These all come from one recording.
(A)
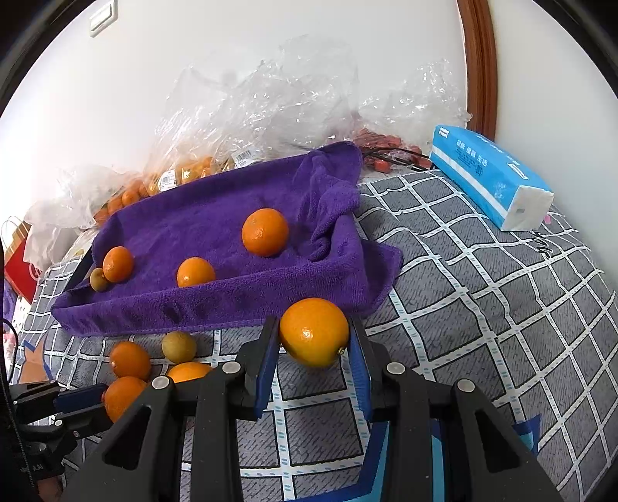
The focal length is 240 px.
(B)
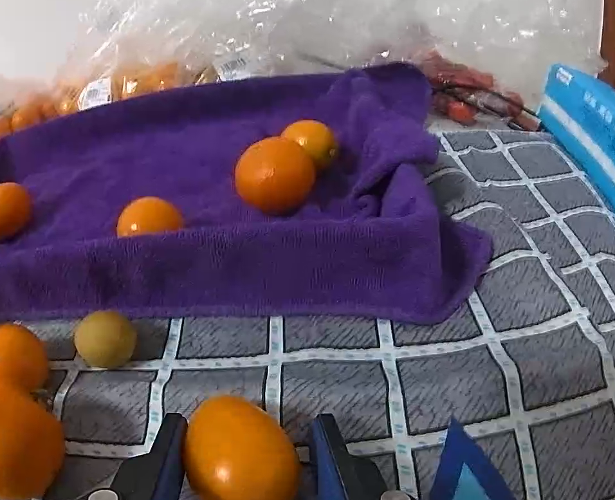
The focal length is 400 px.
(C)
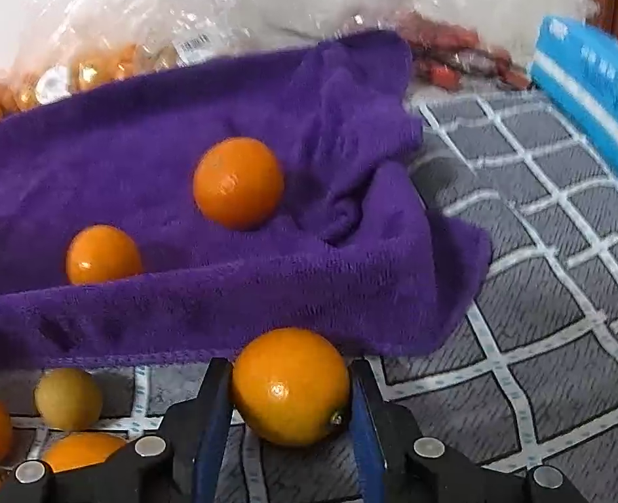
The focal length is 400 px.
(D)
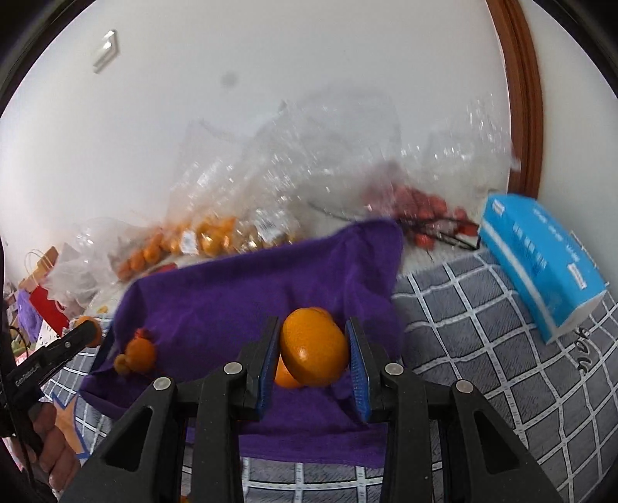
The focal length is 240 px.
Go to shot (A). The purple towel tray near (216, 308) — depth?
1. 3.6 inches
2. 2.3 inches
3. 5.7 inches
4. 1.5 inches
3. 5.7 inches
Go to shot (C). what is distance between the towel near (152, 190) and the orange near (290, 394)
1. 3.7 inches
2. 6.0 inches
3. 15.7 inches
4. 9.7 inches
2. 6.0 inches
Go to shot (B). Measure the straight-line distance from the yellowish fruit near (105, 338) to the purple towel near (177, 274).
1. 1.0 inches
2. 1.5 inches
2. 1.5 inches
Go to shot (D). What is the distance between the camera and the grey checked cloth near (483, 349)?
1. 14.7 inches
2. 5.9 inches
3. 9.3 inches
2. 5.9 inches
